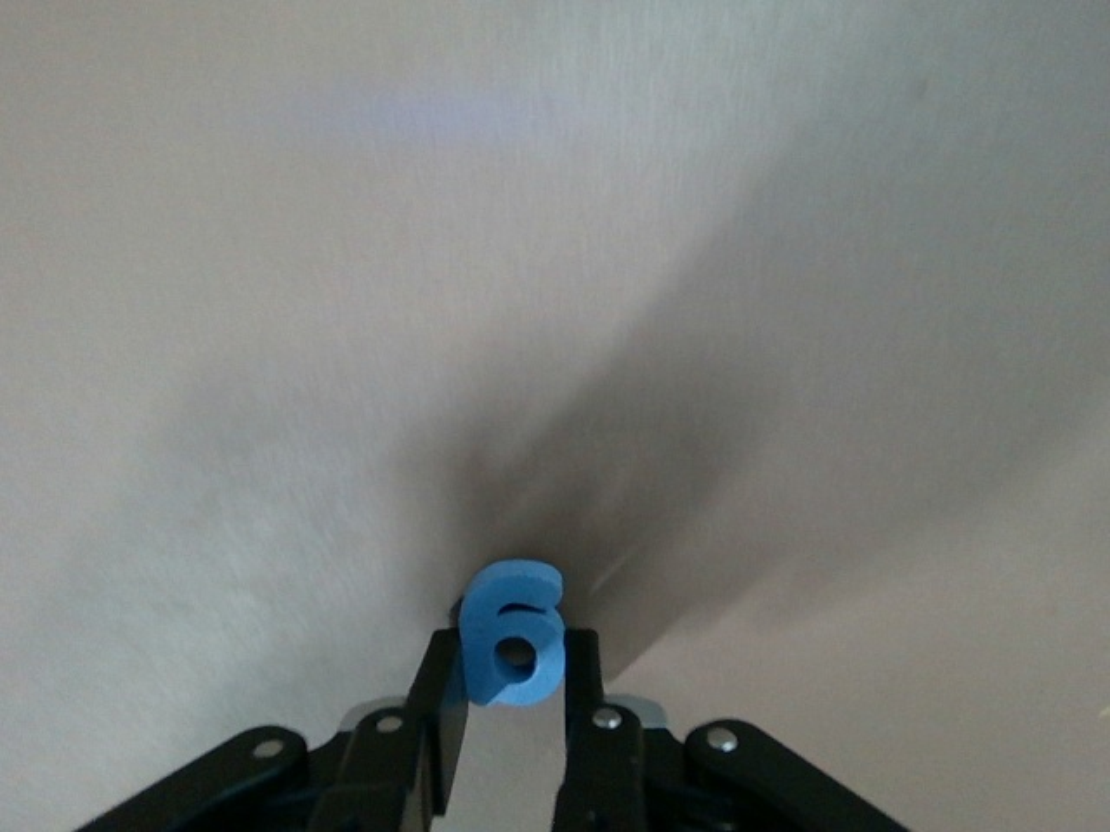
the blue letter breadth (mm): 23
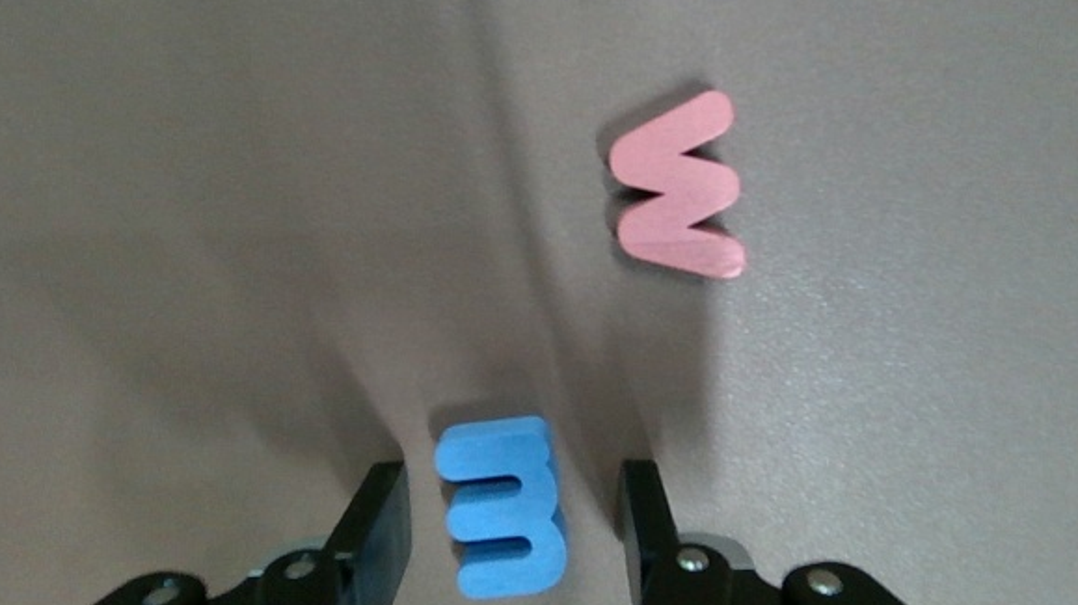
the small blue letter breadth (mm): 25
